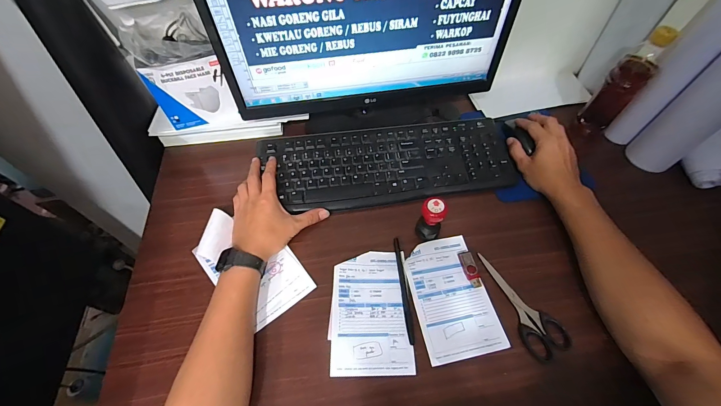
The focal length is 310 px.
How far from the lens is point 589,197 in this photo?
45.8cm

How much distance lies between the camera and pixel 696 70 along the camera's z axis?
0.451 metres

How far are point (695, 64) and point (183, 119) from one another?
0.806 metres

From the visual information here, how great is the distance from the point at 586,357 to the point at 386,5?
1.722 feet

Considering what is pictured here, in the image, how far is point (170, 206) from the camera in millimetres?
516

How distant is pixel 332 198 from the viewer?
1.668ft

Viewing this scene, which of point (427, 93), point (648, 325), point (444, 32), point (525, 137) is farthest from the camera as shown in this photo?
point (427, 93)

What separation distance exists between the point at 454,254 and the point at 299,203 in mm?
255

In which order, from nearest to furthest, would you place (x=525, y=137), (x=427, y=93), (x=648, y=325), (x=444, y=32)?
1. (x=648, y=325)
2. (x=444, y=32)
3. (x=525, y=137)
4. (x=427, y=93)

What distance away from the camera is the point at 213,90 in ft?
1.670

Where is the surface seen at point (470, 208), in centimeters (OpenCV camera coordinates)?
(18.2, 0.9, 50.9)

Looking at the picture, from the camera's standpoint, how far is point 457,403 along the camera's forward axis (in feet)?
1.188

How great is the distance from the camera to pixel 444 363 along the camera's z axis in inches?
15.16

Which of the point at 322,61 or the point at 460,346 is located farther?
the point at 322,61

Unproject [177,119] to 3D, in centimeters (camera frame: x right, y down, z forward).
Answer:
(-31.6, -14.5, 53.3)

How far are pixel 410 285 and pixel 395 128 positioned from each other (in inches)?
11.33

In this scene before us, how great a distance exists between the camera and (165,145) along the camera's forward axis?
0.590 metres

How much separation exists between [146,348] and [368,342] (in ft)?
0.931

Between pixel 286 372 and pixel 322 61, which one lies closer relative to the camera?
pixel 286 372

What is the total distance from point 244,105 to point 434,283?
0.406 m

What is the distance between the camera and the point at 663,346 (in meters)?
0.336

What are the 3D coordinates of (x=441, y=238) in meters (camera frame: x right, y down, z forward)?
(0.128, 0.056, 0.484)

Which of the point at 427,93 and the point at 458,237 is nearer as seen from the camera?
the point at 458,237
